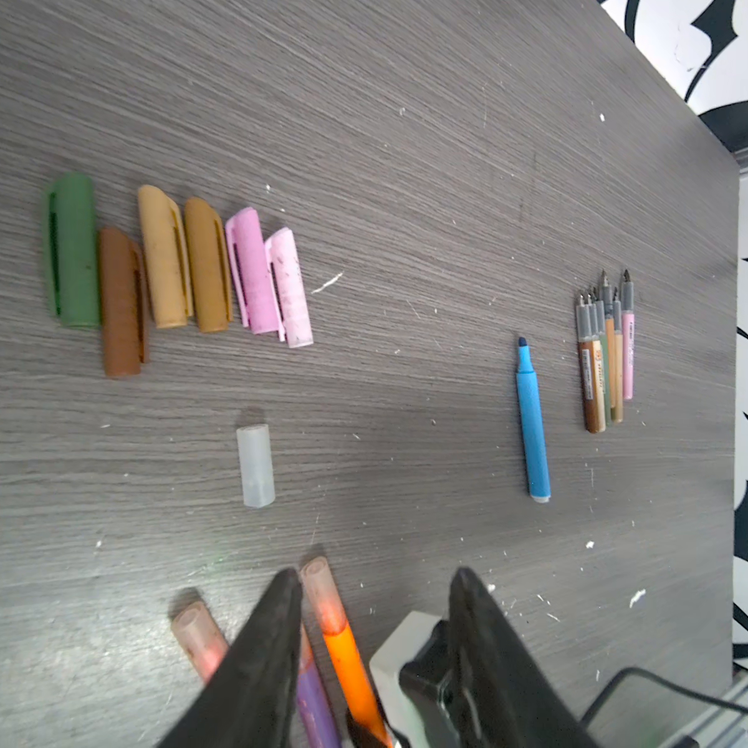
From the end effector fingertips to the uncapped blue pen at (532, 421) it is 26.6 centimeters.
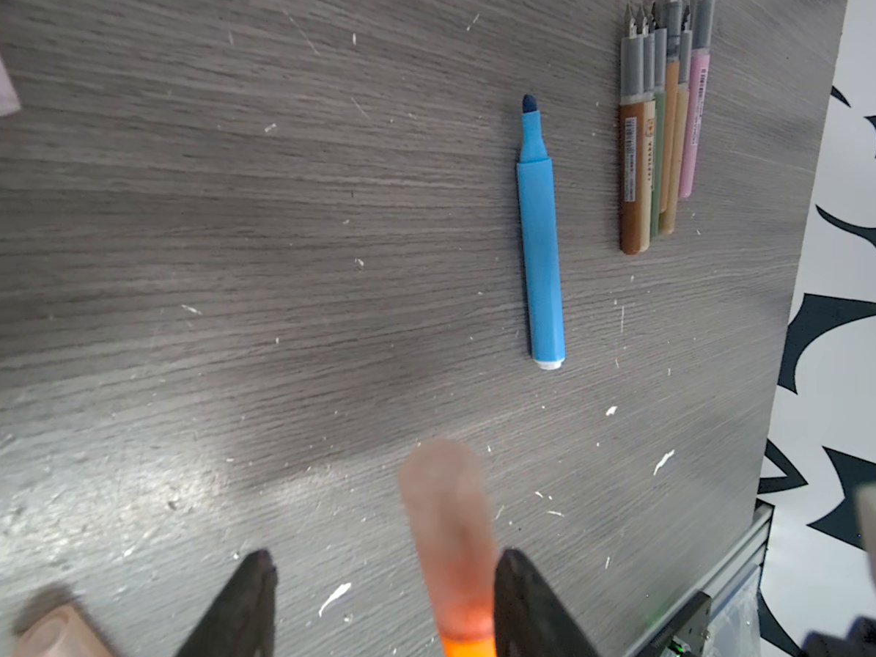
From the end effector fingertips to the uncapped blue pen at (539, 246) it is 16.9 centimeters.
